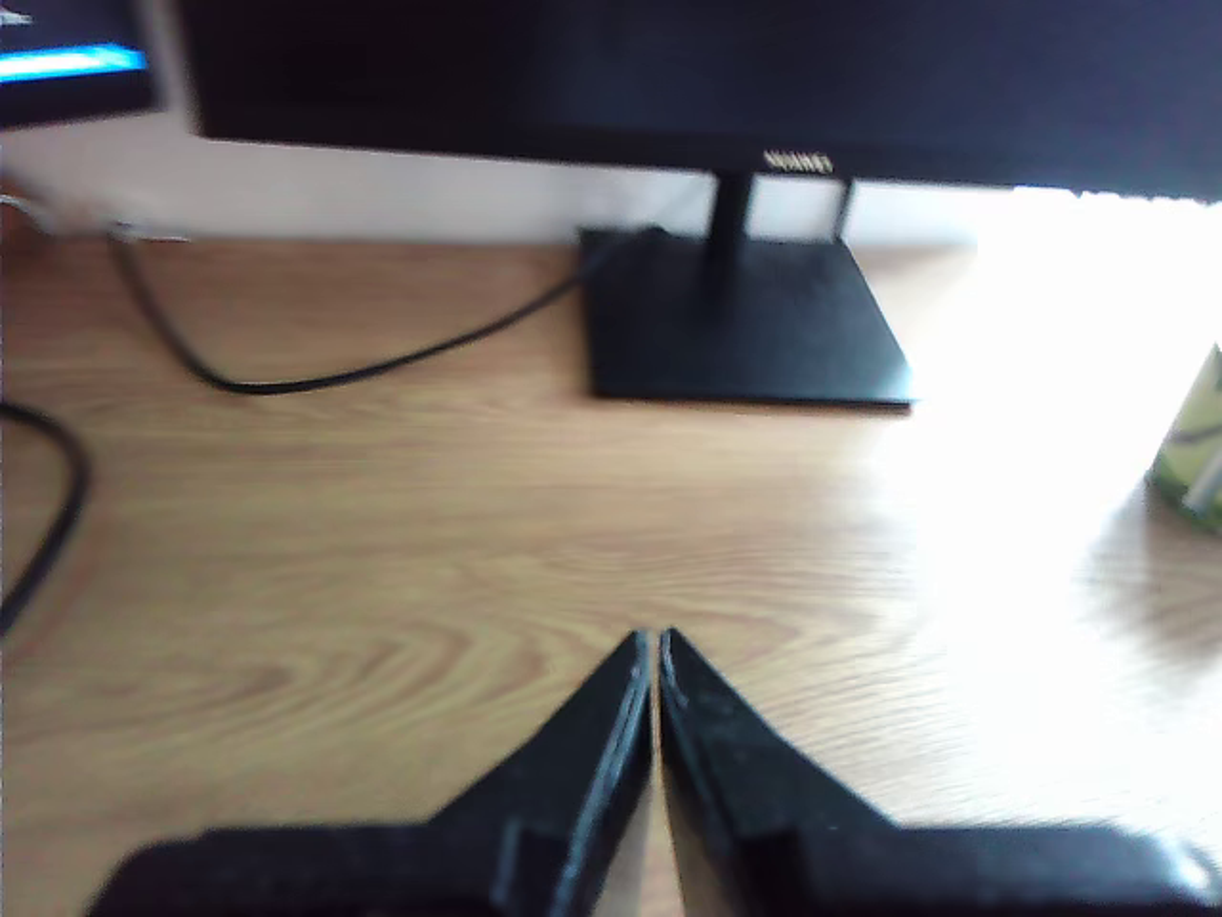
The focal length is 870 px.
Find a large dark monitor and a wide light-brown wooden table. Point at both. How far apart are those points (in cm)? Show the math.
Large dark monitor: pixel (688, 75), depth ≈ 37.9 cm
Wide light-brown wooden table: pixel (382, 575), depth ≈ 34.7 cm
Gap across the image ≈ 24.8 cm
Depth gap = 37.9 - 34.7 = 3.2 cm
Total distance = √(gap across the image² + depth gap²) = √(24.8² + 3.2²) = 25.0 cm
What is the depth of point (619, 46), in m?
0.369
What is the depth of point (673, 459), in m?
0.417
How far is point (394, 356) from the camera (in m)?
0.458
